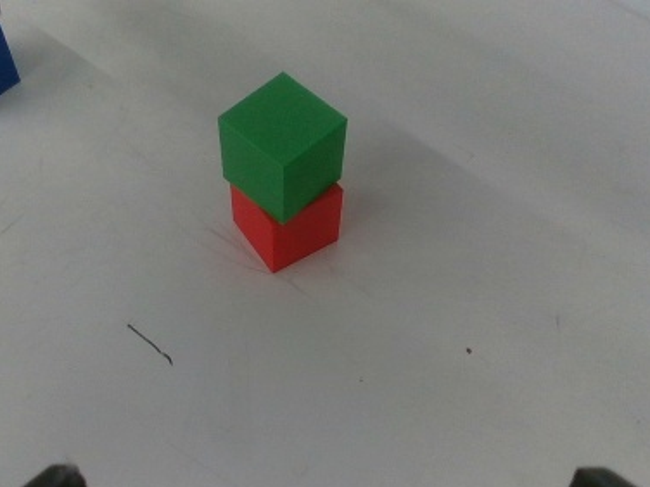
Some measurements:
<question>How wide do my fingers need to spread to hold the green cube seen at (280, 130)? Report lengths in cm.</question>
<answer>6.8</answer>
